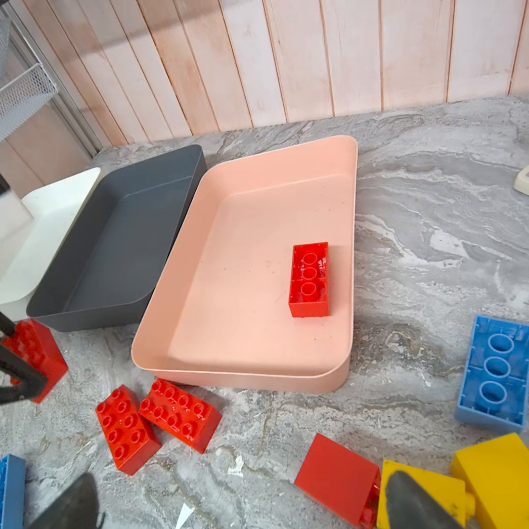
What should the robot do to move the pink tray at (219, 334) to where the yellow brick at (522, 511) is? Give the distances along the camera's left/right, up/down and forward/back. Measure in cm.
right: 15.2, down: 6.1 and back: 16.2
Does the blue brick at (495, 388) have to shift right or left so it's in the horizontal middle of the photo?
left
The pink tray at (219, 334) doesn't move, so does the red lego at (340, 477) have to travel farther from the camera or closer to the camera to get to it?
farther
